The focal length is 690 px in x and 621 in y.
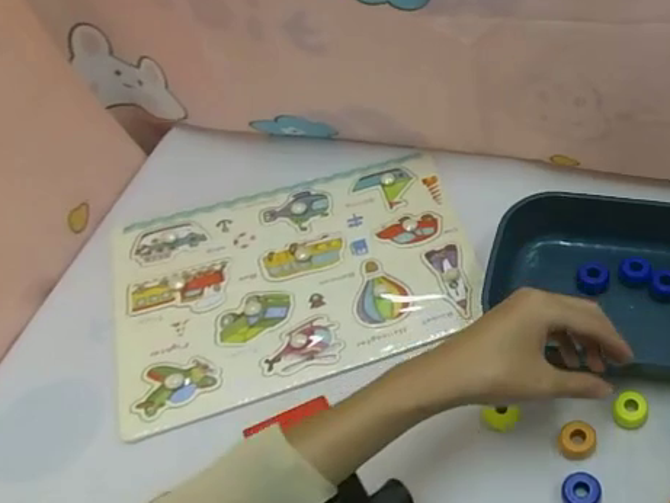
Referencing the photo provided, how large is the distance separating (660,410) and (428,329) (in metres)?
0.206

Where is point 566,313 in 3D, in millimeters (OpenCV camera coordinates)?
(137, 45, 407)

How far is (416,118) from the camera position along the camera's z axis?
0.649 metres

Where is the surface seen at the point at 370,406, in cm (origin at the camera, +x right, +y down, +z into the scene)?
(2.1, 9.6, 41.1)

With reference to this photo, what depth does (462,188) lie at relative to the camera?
677mm

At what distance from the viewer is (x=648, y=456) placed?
0.493 m

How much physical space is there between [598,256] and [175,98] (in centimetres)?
45.2

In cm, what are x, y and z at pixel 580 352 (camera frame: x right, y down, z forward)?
(16.2, 8.0, 45.6)

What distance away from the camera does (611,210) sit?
57.8cm

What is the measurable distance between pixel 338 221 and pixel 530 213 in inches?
7.49

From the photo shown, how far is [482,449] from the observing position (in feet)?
1.743

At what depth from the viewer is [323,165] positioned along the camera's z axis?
28.97 inches

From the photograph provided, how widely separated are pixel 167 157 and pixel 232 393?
0.996 feet

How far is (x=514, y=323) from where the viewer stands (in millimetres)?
404

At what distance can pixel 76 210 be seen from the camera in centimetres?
72.2

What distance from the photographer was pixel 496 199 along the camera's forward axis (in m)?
0.660
